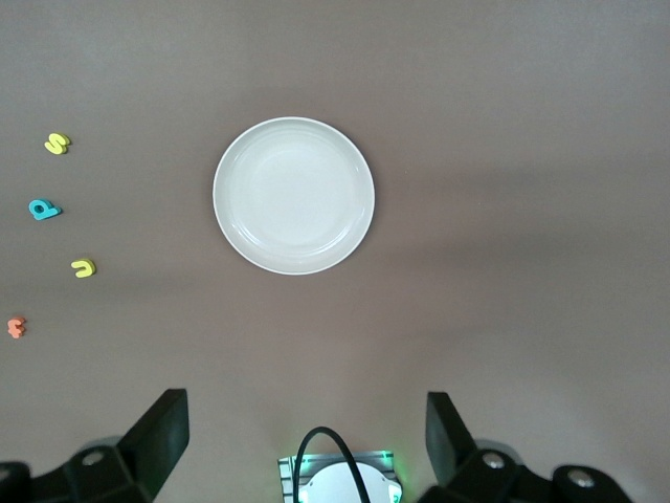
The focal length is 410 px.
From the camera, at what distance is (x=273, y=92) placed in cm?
47.6

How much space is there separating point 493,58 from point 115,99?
446 mm

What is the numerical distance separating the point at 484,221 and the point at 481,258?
0.175ft

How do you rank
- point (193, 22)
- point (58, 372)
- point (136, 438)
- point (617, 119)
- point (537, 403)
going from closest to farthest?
point (136, 438)
point (193, 22)
point (617, 119)
point (58, 372)
point (537, 403)

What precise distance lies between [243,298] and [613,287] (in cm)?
53.8

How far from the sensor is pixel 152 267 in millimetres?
552

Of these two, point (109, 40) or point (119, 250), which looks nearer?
point (109, 40)

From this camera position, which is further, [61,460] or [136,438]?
[61,460]

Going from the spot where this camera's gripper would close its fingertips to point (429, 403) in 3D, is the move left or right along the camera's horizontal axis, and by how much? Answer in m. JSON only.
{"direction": "right", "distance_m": 0.043}

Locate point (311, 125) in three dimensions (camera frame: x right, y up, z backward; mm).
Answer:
(-31, 149, -471)

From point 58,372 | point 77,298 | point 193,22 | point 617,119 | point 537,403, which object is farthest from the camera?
point 537,403

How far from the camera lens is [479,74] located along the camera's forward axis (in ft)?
1.563

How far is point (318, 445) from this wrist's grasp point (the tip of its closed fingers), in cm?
58.4

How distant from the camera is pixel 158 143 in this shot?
49.2 cm

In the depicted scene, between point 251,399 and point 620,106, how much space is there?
0.653 meters

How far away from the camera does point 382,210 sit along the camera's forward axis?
53.3cm

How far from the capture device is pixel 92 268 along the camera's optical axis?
543 millimetres

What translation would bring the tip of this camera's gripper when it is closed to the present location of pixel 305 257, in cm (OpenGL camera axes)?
(-3.3, 5.4, -37.9)

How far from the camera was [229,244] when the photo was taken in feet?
1.784

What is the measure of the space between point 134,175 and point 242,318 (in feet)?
0.781

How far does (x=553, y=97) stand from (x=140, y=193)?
20.71 inches

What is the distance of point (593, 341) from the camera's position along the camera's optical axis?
24.40 inches

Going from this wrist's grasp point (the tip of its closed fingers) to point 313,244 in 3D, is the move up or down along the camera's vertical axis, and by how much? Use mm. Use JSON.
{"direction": "up", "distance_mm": 71}

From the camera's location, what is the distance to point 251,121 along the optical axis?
19.17 inches

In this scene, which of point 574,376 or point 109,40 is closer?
point 109,40

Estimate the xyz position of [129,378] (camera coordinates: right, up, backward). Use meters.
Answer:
(-0.320, -0.193, -0.618)

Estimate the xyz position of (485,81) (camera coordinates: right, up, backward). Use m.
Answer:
(0.176, 0.204, -0.479)
